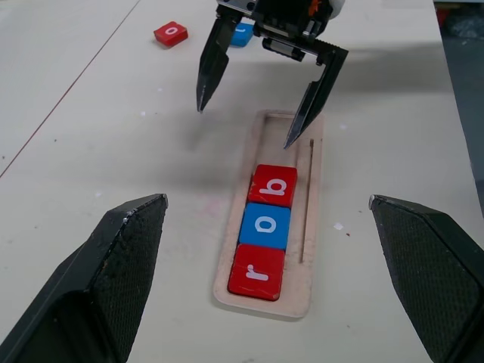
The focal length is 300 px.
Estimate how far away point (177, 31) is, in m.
0.33
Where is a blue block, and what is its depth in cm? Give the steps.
Location: (265, 228)
Endpoints: (243, 222), (288, 229)
Apparent size = √((288 − 243)² + (229 − 222)²) = 46 px
Physical size ≈ 3.0 cm
Depth = focal length × physical size ÷ apparent size = 300 × 3.0 ÷ 46 = 19.6 cm
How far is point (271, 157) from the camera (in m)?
0.23
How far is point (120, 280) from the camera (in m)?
0.07
